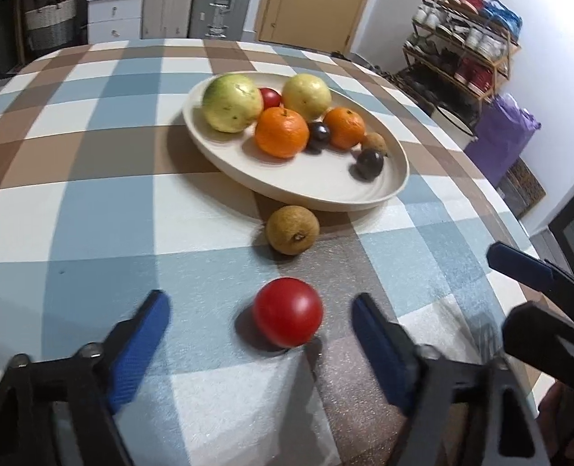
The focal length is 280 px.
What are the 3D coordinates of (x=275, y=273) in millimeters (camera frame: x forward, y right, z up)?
(153, -6, -23)

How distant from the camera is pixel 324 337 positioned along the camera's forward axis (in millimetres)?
138

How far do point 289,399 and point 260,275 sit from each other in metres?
0.069

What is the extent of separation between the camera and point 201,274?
14.0 centimetres

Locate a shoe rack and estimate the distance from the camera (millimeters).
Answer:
(466, 55), 1060 millimeters

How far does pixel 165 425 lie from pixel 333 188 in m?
0.188

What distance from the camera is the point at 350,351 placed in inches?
5.40

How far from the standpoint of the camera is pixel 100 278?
11.8cm

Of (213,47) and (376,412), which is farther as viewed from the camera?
(213,47)

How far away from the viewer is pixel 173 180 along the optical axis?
173mm

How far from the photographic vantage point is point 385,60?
1.938m

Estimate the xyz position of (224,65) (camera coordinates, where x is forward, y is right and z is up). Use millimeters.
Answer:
(326, -81, 231)

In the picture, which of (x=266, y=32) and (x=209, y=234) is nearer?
(x=209, y=234)

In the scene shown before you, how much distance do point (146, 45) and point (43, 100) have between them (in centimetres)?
21.4

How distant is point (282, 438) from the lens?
0.101 m

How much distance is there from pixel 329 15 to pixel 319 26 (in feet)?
0.479

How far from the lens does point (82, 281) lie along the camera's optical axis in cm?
11.3

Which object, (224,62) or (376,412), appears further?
(224,62)
